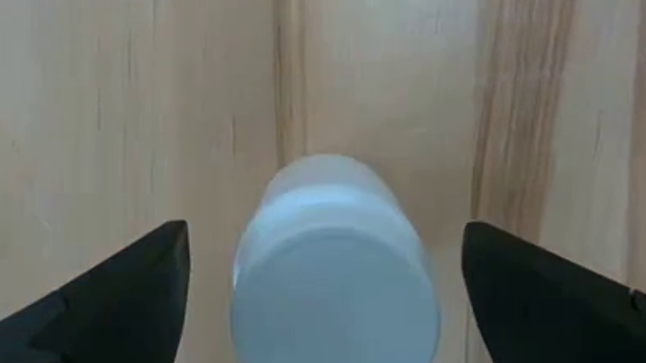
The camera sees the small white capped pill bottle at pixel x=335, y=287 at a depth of 91 millimeters.
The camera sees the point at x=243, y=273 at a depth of 92 millimeters.
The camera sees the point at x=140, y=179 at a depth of 159 millimeters.
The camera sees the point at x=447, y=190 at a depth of 162 millimeters.
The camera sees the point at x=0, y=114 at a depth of 154 millimeters.
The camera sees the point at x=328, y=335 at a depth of 93 millimeters.
